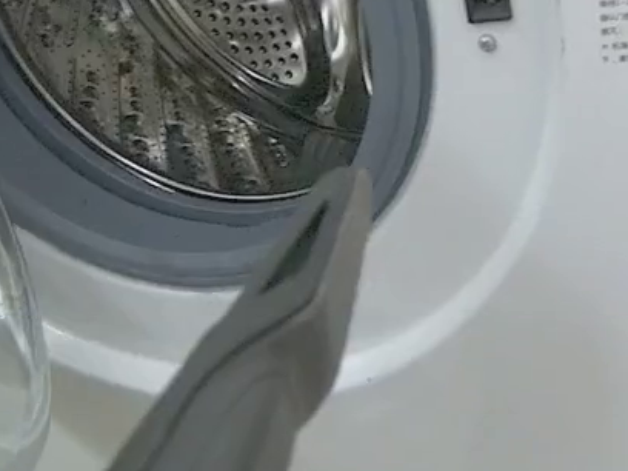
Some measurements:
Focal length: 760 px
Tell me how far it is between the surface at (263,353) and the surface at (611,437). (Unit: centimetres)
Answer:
43.2
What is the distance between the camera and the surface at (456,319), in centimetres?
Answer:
44.8
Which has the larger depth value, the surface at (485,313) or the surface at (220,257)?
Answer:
surface at (220,257)
